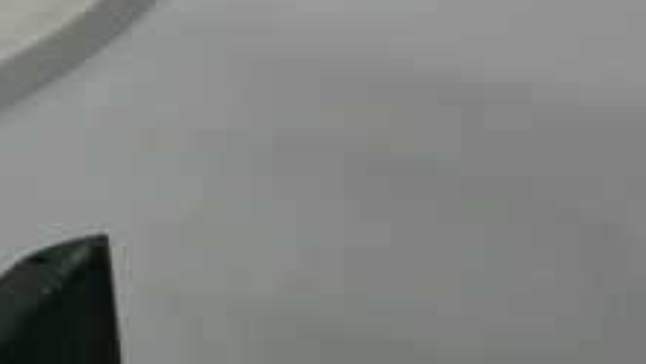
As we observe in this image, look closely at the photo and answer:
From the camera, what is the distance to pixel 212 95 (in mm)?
151

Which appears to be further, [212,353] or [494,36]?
[494,36]

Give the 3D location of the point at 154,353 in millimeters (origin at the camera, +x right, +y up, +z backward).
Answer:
(-31, -32, -116)

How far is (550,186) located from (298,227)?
0.054 meters

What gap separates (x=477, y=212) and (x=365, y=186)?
0.024 meters

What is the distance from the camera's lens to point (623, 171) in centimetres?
13.5

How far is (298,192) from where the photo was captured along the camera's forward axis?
13.5 centimetres

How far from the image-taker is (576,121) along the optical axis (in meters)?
0.143

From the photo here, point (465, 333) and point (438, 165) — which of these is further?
point (438, 165)

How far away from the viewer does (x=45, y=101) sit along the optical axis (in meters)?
0.152

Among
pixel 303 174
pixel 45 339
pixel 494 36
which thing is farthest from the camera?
pixel 494 36

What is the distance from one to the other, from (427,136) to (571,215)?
3.5 centimetres

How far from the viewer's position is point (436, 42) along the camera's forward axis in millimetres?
159

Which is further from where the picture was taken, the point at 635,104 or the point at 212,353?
the point at 635,104

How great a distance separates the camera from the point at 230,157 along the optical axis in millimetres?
141

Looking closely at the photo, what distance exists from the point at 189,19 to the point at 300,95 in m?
0.040

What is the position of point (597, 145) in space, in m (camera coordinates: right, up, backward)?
(0.060, 0.008, -0.139)

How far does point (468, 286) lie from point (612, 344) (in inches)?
1.09

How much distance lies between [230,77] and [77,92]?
0.036 metres

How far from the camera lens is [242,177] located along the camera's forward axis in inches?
5.43

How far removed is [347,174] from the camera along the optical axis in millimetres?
137

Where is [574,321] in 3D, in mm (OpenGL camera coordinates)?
(47, -26, -117)

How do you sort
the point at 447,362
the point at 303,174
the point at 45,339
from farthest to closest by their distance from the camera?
the point at 303,174 > the point at 447,362 > the point at 45,339
